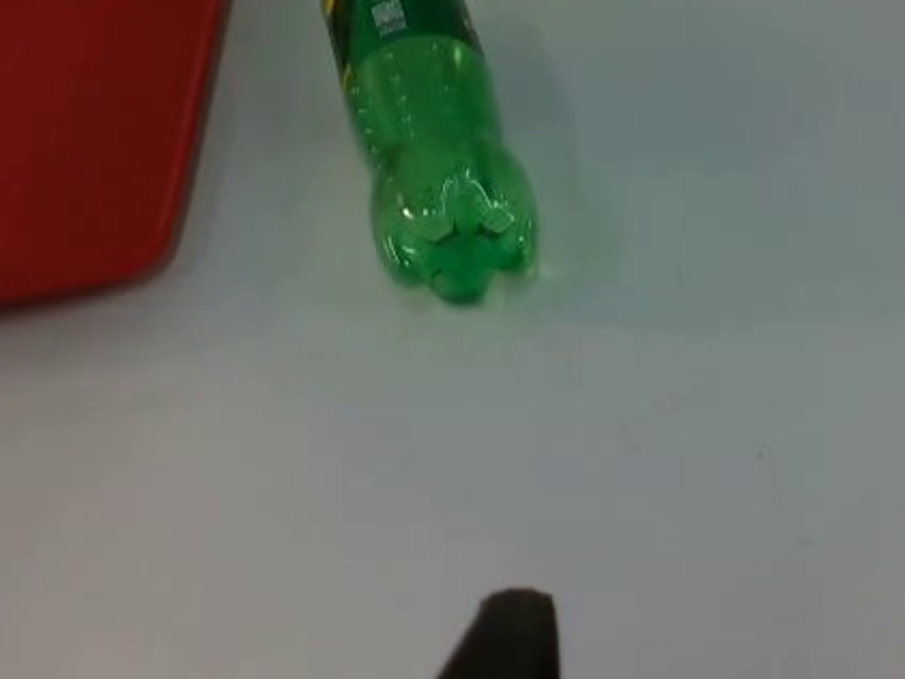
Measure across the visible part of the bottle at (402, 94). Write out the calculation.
Actual size ≈ 5.7 cm
Edge pixels: (350, 112), (487, 67)
Size in the image = √((487 − 350)² + (112 − 67)²) = 144 px
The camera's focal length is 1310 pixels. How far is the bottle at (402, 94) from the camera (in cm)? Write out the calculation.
Depth = focal length × actual size / size in the image = 1310 × 5.7 / 144 = 51.9 cm
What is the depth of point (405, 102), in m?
0.50
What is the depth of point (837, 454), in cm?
45.9
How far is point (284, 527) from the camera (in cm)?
44.3
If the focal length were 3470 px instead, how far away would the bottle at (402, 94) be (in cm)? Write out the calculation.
Depth = focal length × actual size / size in the image = 3470 × 5.7 / 144 = 137.4 cm
